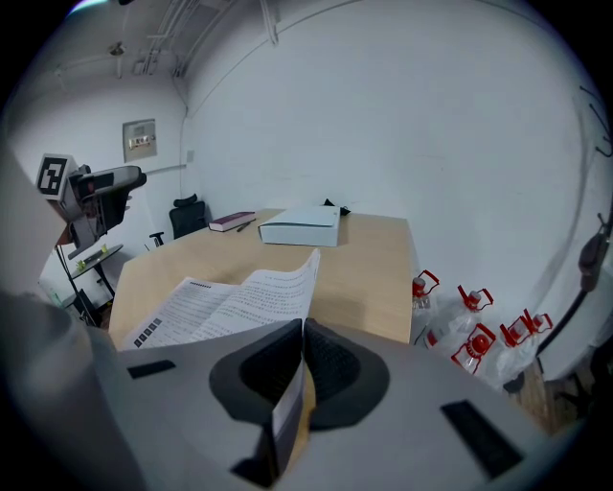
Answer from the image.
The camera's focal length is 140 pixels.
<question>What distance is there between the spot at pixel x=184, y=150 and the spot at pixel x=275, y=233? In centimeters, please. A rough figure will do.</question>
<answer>approximately 226 centimeters</answer>
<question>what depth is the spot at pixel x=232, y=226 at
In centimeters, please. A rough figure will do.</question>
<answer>approximately 67 centimeters</answer>
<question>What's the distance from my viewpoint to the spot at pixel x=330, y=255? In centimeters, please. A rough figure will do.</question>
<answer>approximately 36 centimeters</answer>
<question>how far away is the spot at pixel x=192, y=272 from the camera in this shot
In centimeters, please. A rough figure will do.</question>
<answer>approximately 33 centimeters</answer>
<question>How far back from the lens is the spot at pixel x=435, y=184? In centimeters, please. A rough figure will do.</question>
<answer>approximately 48 centimeters</answer>
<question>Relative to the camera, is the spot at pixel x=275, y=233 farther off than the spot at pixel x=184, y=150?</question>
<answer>no</answer>
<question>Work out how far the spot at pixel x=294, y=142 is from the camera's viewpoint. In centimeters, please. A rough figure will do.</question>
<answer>approximately 75 centimeters</answer>
